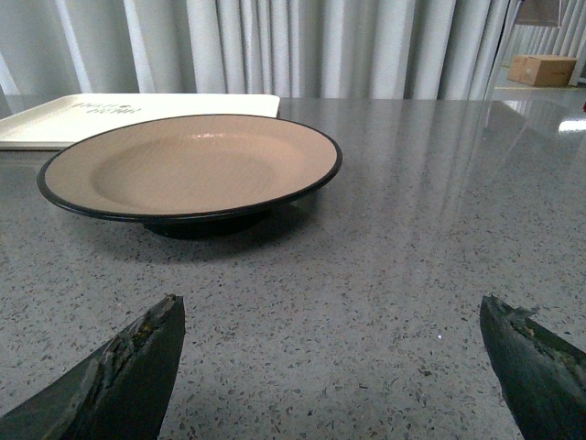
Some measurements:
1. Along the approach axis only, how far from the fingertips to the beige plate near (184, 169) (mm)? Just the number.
238
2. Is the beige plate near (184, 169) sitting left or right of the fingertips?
left
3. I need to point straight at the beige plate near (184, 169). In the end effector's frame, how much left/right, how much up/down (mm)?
109 to the left; 54 down
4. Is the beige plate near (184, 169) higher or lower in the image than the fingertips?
higher
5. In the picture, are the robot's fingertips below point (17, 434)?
no
